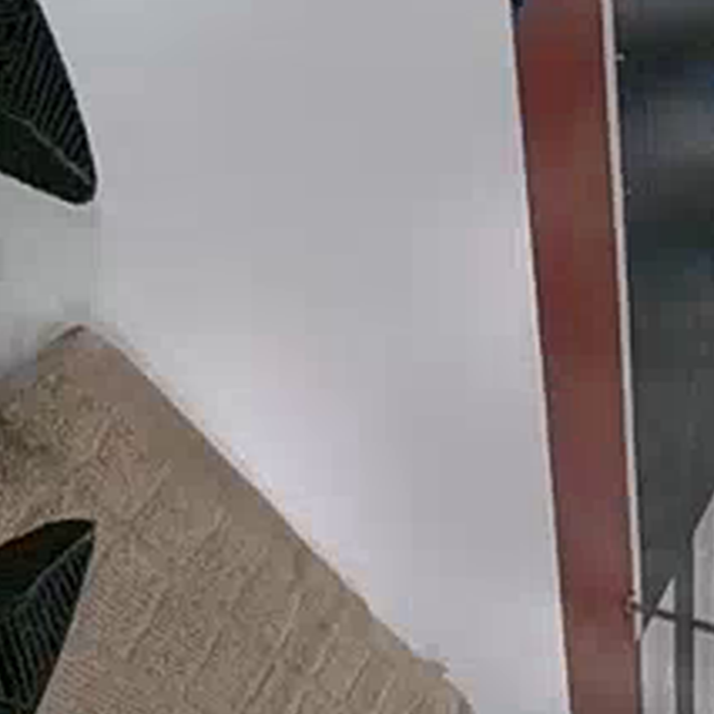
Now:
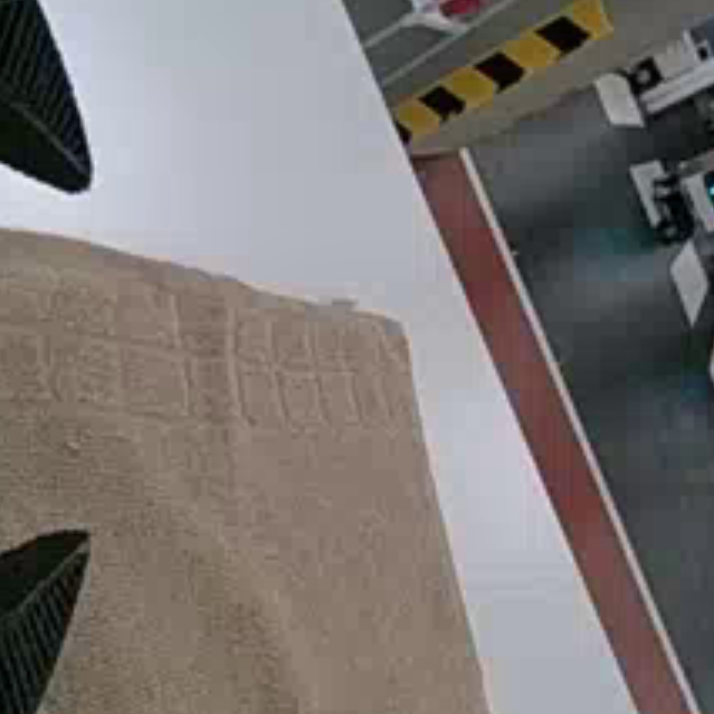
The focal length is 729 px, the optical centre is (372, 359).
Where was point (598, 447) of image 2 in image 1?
[634, 294]
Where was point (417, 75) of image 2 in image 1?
out of view
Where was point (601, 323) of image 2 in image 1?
[686, 167]
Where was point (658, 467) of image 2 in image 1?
[688, 333]
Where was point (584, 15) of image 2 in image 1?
out of view
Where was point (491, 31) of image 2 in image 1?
out of view
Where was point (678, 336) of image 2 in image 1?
out of view
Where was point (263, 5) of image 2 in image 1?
out of view
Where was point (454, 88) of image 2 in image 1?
out of view
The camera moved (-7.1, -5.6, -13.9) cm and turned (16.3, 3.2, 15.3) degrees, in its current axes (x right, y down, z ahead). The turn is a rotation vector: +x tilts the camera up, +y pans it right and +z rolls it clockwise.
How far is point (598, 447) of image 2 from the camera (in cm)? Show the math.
In image 1: (634, 294)
Lens distortion: small
With the camera's turn undone = (634, 294) rotated by (-16.3, -3.2, -15.3) degrees = (591, 439)
Shift in y = 439 − 447 = -8 px, too small to triangulate
Depth ≈ 325.9 cm
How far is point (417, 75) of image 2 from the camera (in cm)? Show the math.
In image 1: out of view, so can't triangulate
Depth ≈ 205.6 cm
